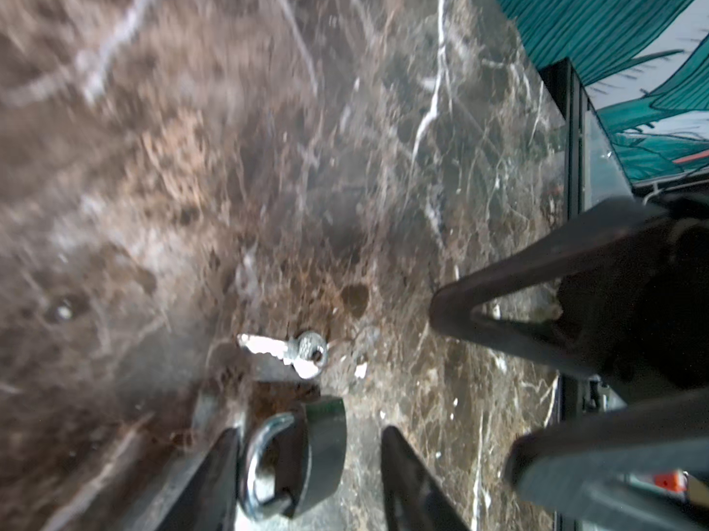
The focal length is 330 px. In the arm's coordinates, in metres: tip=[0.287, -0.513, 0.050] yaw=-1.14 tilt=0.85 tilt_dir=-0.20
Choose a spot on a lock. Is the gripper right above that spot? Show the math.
Lock: pixel (306, 433)
Spot straight below the gripper: (271, 429)
Gap right in the image ≈ 0.009 m
Gap up in the image ≈ -0.001 m
Image right, in the arm's axes = (cos(yaw), sin(yaw)) = (cos(-1.14), sin(-1.14)) = (0.418, -0.909)
Image up, in the arm's axes = (-sin(yaw), cos(yaw)) = (0.909, 0.418)
Move = gap right × image right + gap up × image up = 0.009 × (0.418, -0.909) + (-0.001) × (0.909, 0.418) = (0.003, -0.009) m
New position = tip + move = (0.287, -0.513) + (0.003, -0.009) = (0.290, -0.522) m
Distance to move = √(0.003² + (-0.009)²) = 0.009 m
Lined up (within 0.02 m)? 0.009 < 0.02, so yes
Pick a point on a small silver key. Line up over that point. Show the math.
Small silver key: pixel (303, 352)
Spot straight below the gripper: (271, 429)
Gap right in the image ≈ 0.017 m
Gap up in the image ≈ 0.023 m
Image right, in the arm's axes = (cos(yaw), sin(yaw)) = (cos(-1.14), sin(-1.14)) = (0.418, -0.909)
Image up, in the arm's axes = (-sin(yaw), cos(yaw)) = (0.909, 0.418)
Move = gap right × image right + gap up × image up = 0.017 × (0.418, -0.909) + 0.023 × (0.909, 0.418) = (0.028, -0.006) m
New position = tip + move = (0.287, -0.513) + (0.028, -0.006) = (0.315, -0.519) m
Distance to move = √(0.028² + (-0.006)²) = 0.029 m
Already lined up (within 0.02 m)? 0.029 ≥ 0.02, so no
